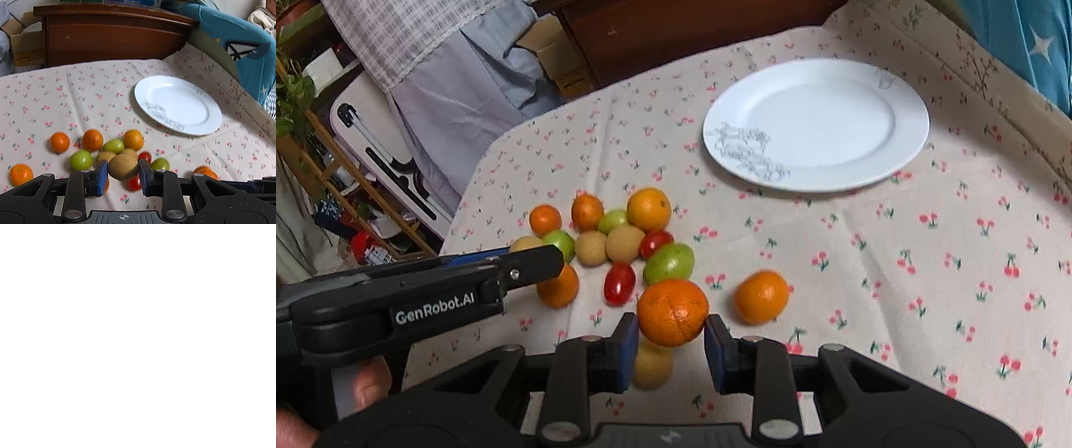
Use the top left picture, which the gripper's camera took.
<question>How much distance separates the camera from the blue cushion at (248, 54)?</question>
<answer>34.3 cm</answer>
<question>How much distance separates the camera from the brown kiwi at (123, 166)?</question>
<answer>13.7 cm</answer>
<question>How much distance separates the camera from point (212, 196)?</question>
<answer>6.8 cm</answer>
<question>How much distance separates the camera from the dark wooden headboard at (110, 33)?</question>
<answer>45.7 cm</answer>
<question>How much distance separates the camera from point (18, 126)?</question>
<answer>24.5 cm</answer>
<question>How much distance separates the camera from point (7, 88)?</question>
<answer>30.8 cm</answer>
